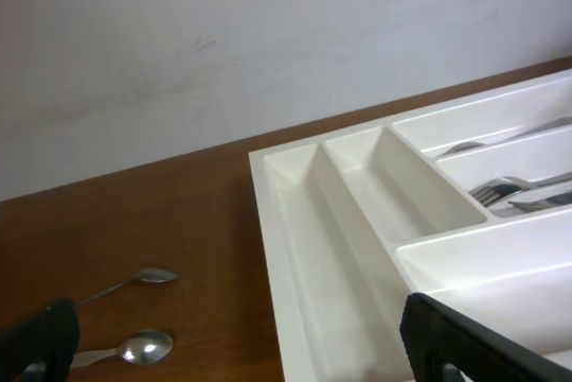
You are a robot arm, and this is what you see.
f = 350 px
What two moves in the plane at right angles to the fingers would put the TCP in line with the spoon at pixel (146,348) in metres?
Left 0.079 meters; down 0.170 meters
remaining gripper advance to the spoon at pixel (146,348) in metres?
0.127 meters
